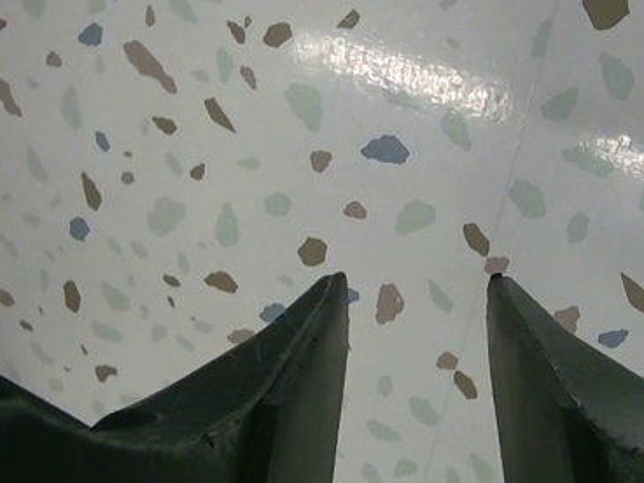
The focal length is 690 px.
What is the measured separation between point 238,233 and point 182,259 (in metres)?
0.040

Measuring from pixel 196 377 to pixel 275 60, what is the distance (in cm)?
19.7

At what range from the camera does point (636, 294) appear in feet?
0.754

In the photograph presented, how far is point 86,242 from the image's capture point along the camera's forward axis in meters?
0.373

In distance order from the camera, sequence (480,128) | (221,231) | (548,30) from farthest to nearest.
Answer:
(221,231)
(480,128)
(548,30)

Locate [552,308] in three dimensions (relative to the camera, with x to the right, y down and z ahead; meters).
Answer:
(0.086, 0.025, 0.249)

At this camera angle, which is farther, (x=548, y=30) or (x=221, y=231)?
(x=221, y=231)

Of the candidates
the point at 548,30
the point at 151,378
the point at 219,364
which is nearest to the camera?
the point at 219,364

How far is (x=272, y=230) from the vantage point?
305 millimetres

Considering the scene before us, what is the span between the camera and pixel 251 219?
12.16 inches

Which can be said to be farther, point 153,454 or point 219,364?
point 219,364

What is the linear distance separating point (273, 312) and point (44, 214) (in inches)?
5.64

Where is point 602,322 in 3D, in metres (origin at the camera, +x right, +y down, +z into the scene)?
(0.102, 0.030, 0.240)

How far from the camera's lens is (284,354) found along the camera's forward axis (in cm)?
9.9

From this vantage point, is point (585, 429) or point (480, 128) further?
point (480, 128)

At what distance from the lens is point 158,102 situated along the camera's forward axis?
1.017ft

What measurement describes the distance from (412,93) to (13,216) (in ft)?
0.825

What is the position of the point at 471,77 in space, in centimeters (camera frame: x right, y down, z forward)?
(5.1, -5.7, 23.1)

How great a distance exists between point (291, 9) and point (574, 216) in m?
0.129

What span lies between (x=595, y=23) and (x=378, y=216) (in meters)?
0.111

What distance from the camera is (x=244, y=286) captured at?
327 mm

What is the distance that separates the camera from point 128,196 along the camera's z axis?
1.126ft

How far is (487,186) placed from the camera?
0.244m
